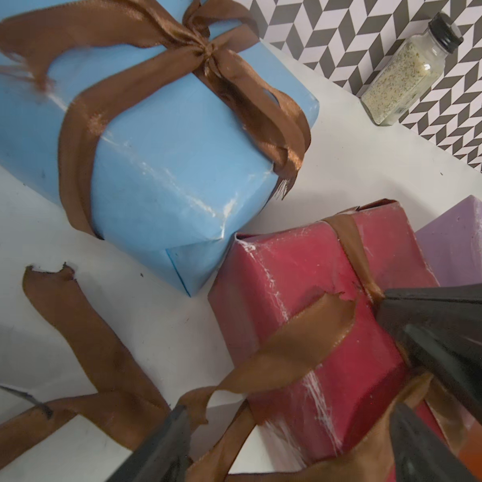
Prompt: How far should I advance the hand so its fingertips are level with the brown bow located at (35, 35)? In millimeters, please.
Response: 61 millimeters

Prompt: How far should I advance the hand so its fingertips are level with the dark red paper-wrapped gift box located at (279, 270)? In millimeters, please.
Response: 51 millimeters

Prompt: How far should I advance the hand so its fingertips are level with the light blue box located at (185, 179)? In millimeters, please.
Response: 55 millimeters

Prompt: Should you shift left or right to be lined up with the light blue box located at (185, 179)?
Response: left

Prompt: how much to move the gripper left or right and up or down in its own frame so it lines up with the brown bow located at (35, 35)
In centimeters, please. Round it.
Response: 9 centimeters left; 11 centimeters up

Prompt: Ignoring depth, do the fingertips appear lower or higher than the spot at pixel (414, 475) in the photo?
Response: higher

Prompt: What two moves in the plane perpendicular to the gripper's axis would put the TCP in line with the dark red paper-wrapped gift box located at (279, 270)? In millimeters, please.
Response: 5 millimeters right; 21 millimeters up

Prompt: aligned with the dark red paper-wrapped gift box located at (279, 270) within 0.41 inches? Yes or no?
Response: no

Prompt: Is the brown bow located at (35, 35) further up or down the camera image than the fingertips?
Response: up

